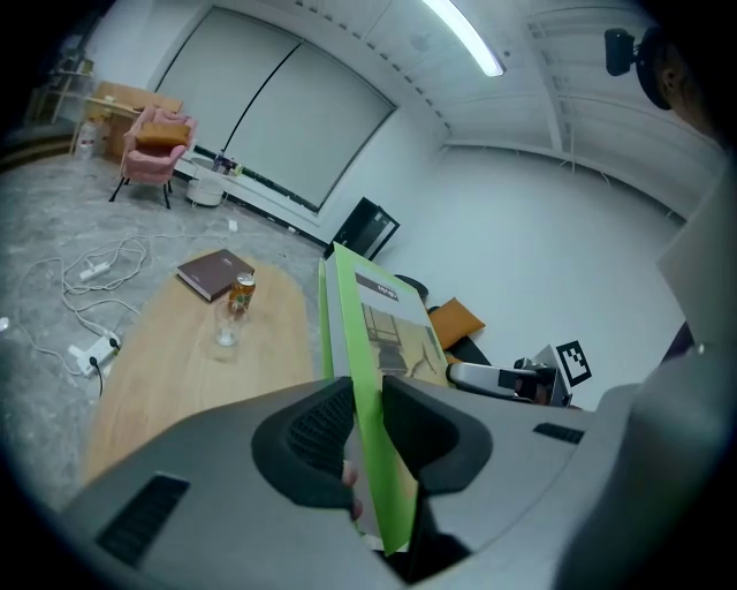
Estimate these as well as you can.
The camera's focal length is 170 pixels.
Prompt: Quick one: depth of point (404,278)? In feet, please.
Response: roughly 7 ft

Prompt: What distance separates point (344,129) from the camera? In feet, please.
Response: roughly 7 ft

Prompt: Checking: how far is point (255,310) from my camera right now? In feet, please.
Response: roughly 2 ft

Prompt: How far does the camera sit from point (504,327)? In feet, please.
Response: roughly 4 ft

